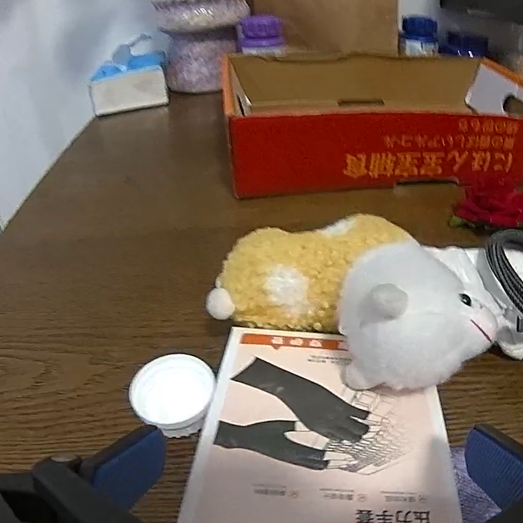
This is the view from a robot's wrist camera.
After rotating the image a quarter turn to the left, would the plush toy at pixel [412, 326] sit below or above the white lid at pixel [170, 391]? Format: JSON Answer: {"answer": "above"}
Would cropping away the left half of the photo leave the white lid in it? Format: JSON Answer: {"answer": "no"}
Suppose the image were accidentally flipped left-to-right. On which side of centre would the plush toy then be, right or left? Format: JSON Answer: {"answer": "left"}
